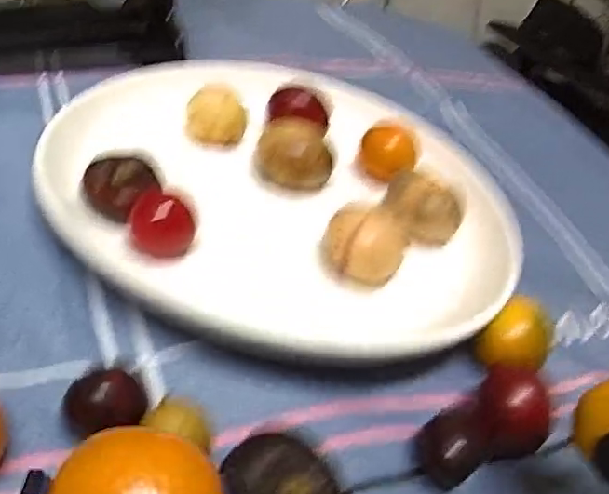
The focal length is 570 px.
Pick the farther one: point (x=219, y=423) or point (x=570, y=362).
point (x=570, y=362)
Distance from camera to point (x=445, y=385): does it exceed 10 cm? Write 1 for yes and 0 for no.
1
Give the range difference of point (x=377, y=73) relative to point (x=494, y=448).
about 27.3 cm
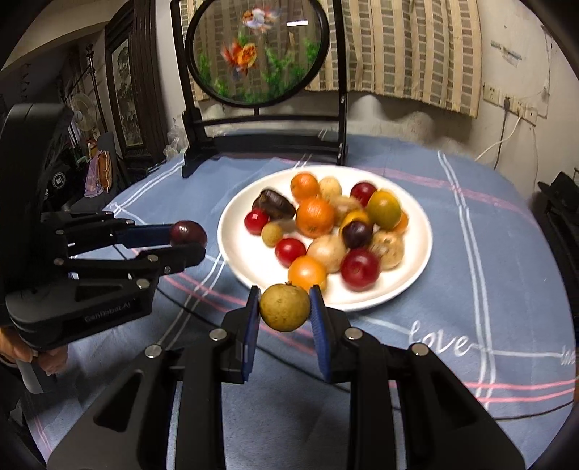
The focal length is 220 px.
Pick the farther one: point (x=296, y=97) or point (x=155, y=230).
point (x=296, y=97)
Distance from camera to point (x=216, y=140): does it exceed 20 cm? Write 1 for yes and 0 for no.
1
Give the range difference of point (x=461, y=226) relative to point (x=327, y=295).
about 3.8 cm
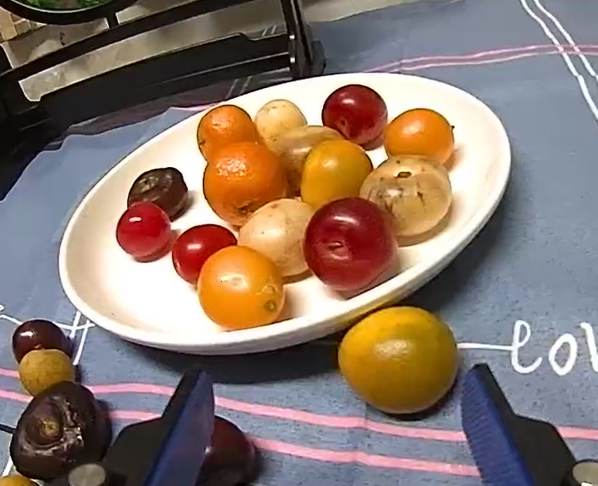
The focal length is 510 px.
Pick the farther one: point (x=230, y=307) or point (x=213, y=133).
point (x=213, y=133)
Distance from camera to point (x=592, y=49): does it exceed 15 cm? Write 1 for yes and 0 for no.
1
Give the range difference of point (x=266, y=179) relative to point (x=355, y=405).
about 7.9 cm
